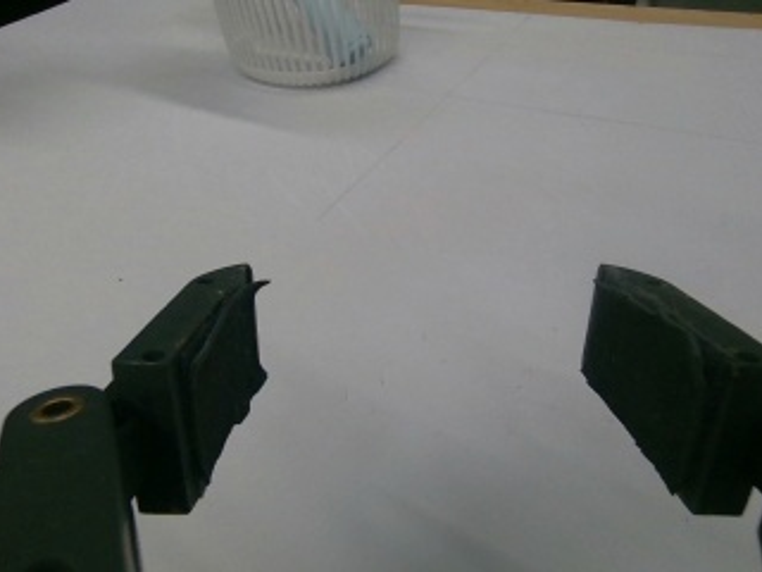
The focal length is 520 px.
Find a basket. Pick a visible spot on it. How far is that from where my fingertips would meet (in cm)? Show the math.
Where the fingertips would meet: pixel (421, 315), depth ~ 11.2 cm
Basket: pixel (308, 39), depth ~ 31.3 cm
Forward = object depth - fingertip depth = 31.3 - 11.2 = 20.1 cm
Right of the fingertips ~ -5.2 cm
Down from the fingertips ~ -15.6 cm
Total distance = sqrt(forward**2 + right**2 + down**2) = sqrt(20.1**2 + (-5.2)**2 + (-15.6)**2) = 26.0 cm
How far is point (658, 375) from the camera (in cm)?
8.3
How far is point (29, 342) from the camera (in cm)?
20.0
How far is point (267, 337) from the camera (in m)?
0.19
